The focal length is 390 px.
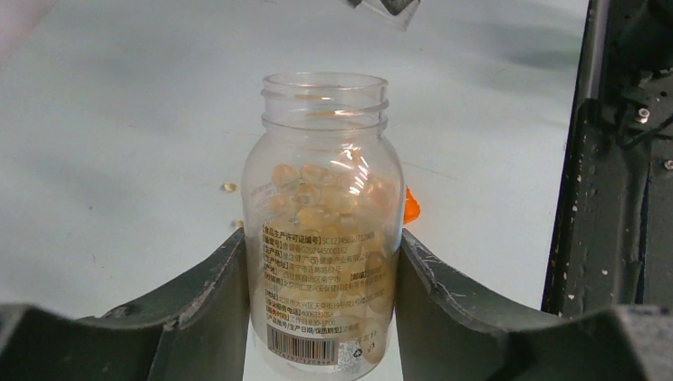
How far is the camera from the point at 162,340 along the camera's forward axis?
0.060 meters

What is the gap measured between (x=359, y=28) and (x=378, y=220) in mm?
433

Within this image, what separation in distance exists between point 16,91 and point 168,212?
0.303 meters

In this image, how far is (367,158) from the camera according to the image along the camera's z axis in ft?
0.335

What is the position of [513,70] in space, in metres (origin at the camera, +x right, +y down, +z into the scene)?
(0.199, -0.136, 0.439)

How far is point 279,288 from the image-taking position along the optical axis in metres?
0.109

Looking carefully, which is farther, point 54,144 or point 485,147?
point 54,144

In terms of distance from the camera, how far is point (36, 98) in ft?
1.611

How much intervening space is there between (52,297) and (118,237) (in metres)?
0.081

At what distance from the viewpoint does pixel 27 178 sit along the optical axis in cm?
44.0

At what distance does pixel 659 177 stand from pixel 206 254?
43.9 centimetres

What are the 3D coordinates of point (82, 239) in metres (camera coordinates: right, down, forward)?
(-0.264, 0.051, 0.400)

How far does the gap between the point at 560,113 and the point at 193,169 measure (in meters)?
0.397

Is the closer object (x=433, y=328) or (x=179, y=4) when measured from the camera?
(x=433, y=328)

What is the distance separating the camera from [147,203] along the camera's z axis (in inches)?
16.16

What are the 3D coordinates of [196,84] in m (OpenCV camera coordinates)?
(-0.172, -0.130, 0.472)

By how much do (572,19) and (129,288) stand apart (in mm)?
575

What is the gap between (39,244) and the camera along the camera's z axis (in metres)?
0.403

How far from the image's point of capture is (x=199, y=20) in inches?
20.36

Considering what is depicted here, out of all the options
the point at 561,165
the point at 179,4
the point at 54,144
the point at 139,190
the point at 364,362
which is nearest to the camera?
the point at 364,362

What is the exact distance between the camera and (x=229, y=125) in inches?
17.39

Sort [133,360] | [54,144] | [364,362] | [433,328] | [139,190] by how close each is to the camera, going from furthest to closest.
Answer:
1. [54,144]
2. [139,190]
3. [364,362]
4. [433,328]
5. [133,360]

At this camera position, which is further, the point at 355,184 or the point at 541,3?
the point at 541,3
